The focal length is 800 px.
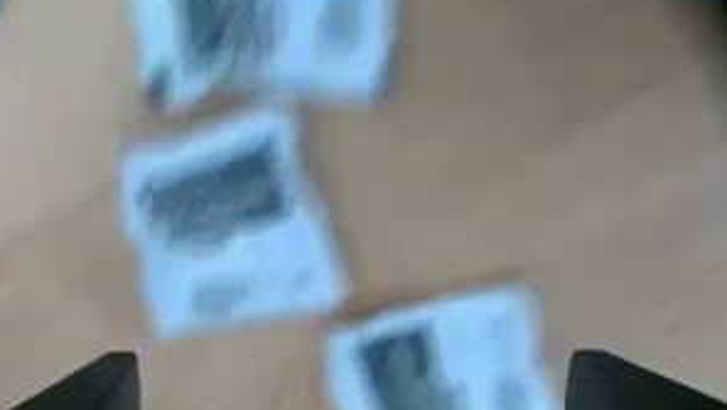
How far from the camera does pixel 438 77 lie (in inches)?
7.07

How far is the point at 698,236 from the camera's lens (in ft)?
0.631

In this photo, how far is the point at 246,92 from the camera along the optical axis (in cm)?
18.1

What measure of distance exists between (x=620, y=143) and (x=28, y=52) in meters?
0.137

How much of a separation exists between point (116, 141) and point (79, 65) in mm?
20

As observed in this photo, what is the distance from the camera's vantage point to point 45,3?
176 mm

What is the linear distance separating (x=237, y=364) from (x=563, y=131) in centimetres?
10.3

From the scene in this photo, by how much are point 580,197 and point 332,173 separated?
57mm

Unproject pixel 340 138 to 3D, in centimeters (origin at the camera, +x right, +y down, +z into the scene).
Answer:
(-0.6, -1.5, 18.6)

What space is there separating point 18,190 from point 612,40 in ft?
0.474

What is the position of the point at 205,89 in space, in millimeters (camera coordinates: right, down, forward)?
(-37, -26, 181)

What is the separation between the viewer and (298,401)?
0.217 meters

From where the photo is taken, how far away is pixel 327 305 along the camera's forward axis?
0.671ft

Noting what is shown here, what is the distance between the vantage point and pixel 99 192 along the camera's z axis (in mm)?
194

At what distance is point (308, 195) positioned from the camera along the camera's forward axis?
19.2 centimetres

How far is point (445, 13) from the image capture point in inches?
6.84

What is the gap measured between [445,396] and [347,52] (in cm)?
9.5

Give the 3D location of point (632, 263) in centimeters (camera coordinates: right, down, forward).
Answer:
(6.3, 1.4, 19.6)
